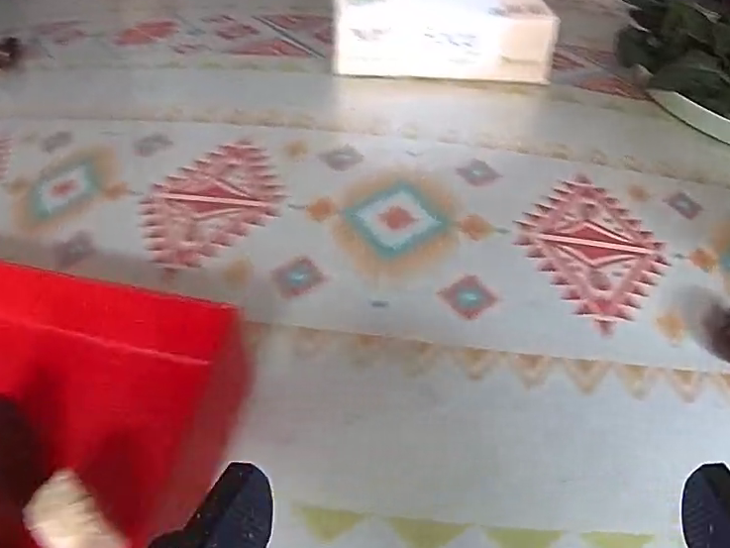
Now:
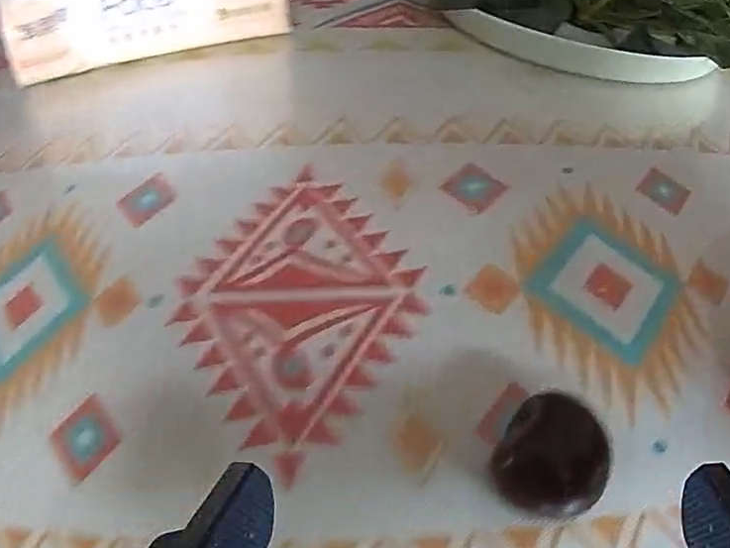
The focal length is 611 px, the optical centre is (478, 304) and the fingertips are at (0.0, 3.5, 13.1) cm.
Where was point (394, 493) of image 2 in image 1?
[663, 347]
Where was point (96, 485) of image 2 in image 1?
[482, 322]
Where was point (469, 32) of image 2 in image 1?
[665, 106]
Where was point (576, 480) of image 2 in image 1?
out of view
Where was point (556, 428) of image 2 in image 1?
out of view
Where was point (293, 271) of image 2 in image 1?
[589, 230]
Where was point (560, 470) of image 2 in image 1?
out of view
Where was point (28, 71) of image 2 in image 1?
[348, 65]
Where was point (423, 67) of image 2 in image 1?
[640, 126]
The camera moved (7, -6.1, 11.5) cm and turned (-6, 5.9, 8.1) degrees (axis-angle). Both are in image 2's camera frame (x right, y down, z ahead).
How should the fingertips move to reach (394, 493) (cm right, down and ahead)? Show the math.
In image 1: (663, 347)
Lens distortion: small
Without the rotation = (663, 347) rotated by (6, -5.9, -8.1) degrees = (596, 261)
Shift in y = 261 - 493 = -232 px
Pixels from centre = 261 - 304 = -43 px
Depth = (focal length * move down - pixels from centre * move ahead) / shift = (611 * (-6.1) - (-43) * 11.5) / (-232) = (-3727.1 - (-494.5)) / (-232) = -3232.6 / (-232) = 13.9 cm
Right of the camera ~ -2.0 cm
Down from the camera ~ 4.5 cm
Offset = (right, down, depth) - fingertips = (-2.0, 4.5, 13.9) - (0.0, 3.5, 13.1) = (-2.0, 1.0, 0.8) cm
Between the fingers? maybe
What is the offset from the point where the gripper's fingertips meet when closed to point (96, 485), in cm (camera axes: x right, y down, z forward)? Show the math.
In image 1: (482, 322)
Lens distortion: too large to triangulate
Estimated depth ~ 12.4 cm
Right of the camera ~ -9.4 cm
Down from the camera ~ 4.4 cm
Offset = (right, down, depth) - fingertips = (-9.4, 4.4, 12.4) - (0.0, 3.5, 13.1) = (-9.4, 0.9, -0.7) cm
Between the fingers? no
